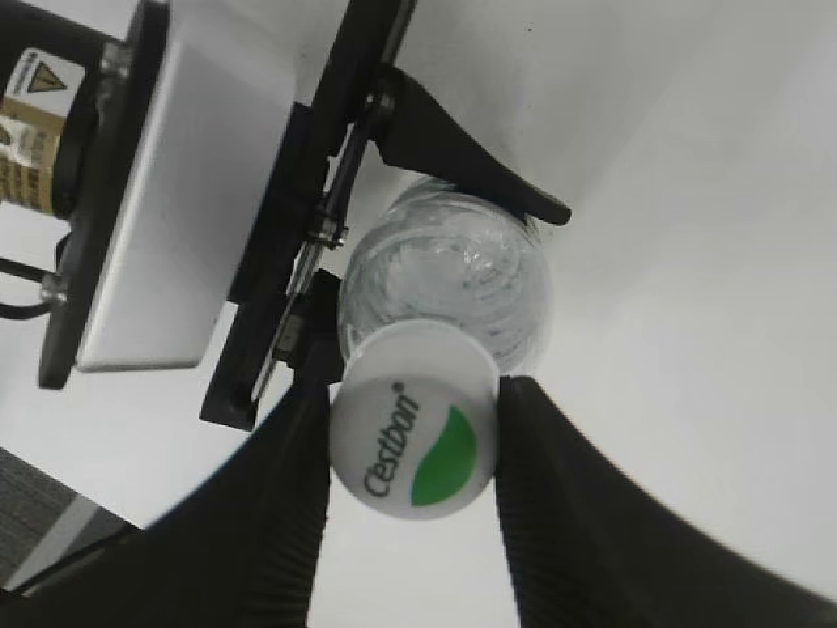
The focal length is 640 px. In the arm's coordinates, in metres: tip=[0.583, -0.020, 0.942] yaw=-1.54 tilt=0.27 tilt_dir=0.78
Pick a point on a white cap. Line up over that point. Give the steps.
White cap: pixel (415, 438)
Spot straight below the gripper: (415, 425)
Gap right in the image: about 0.001 m
Gap up in the image: about 0.000 m
Image right, in the arm's axes = (cos(yaw), sin(yaw)) = (cos(-1.54), sin(-1.54)) = (0.031, -1.000)
Image up, in the arm's axes = (-sin(yaw), cos(yaw)) = (1.000, 0.031)
Move = gap right * image right + gap up * image up = 0.001 * (0.031, -1.000) + 0.000 * (1.000, 0.031) = (0.000, -0.001) m
Goal = tip + move = (0.583, -0.020) + (0.000, -0.001) = (0.583, -0.021) m
Length of the move = sqrt(0.000^2 + (-0.001)^2) = 0.001 m
Already lined up (within 0.02 m)? 0.001 < 0.02, so yes
